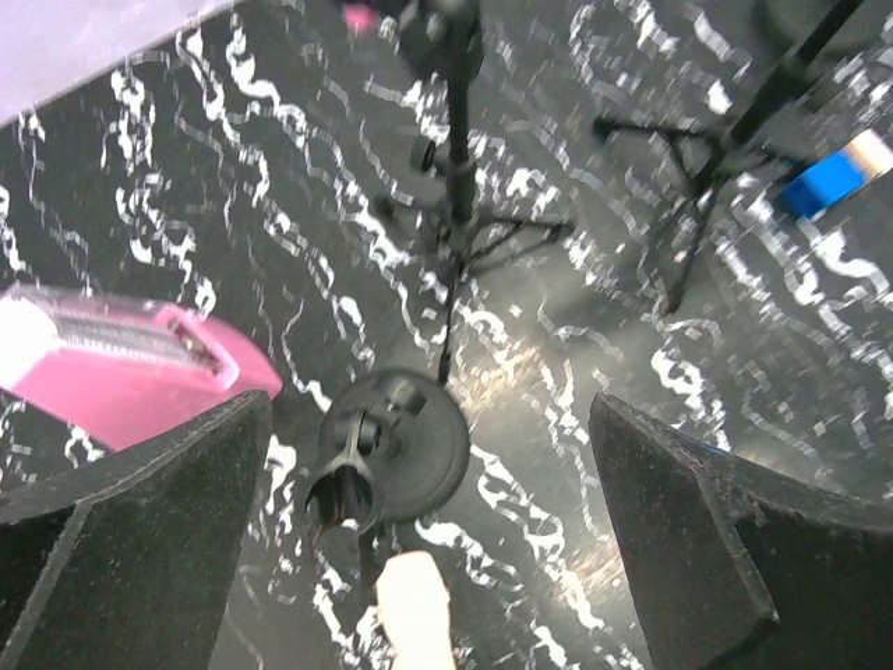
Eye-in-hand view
[request] How far off is the tripod stand at pixel (441, 31) from the hand's fingertips?
(A) 25.8 cm
(B) 13.6 cm
[reply] (B)
[request] How far past the fingertips, in the pointing direction, is the blue block at pixel (832, 177)?
(A) 6.9 cm
(B) 28.3 cm
(C) 14.0 cm
(D) 3.4 cm
[reply] (B)
[request] Is the blue block at pixel (832, 177) leftward or rightward of the gripper?
(A) left
(B) right
[reply] (B)
